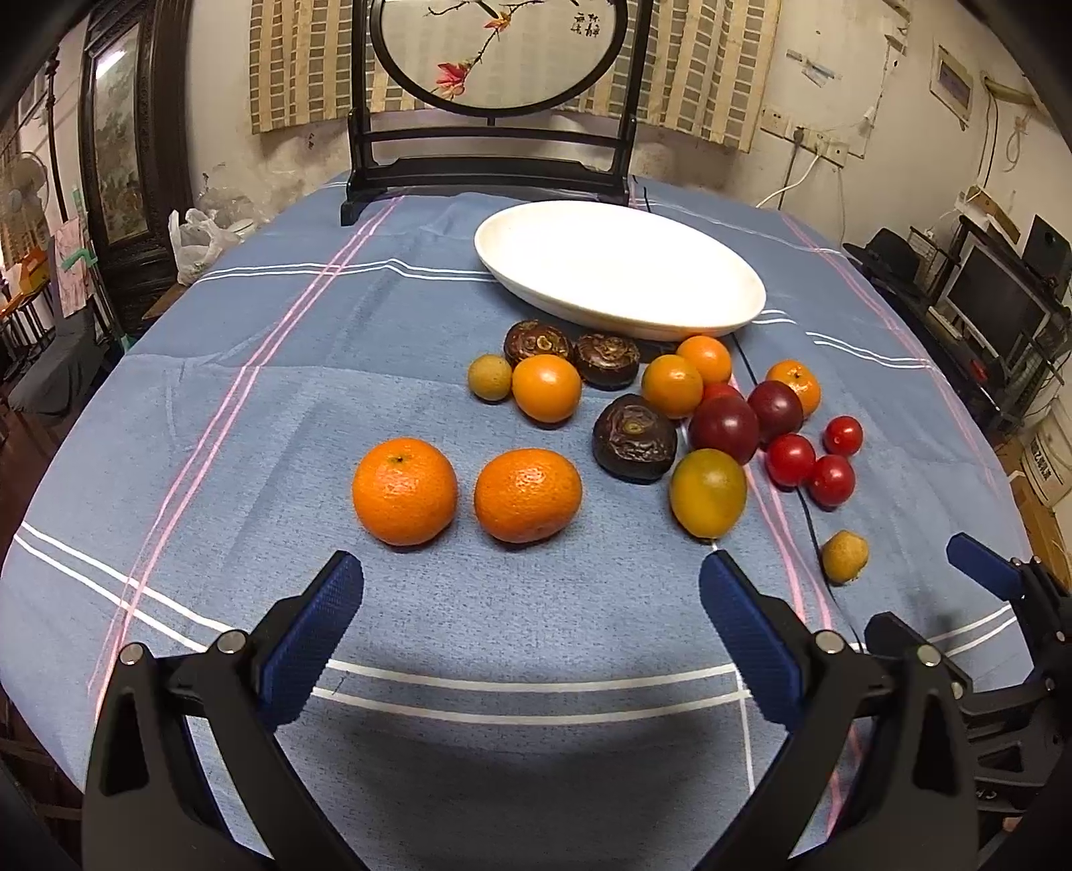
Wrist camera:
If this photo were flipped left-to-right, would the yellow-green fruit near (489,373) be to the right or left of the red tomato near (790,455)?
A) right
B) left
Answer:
A
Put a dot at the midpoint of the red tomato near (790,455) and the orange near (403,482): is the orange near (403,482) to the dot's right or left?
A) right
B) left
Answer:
B
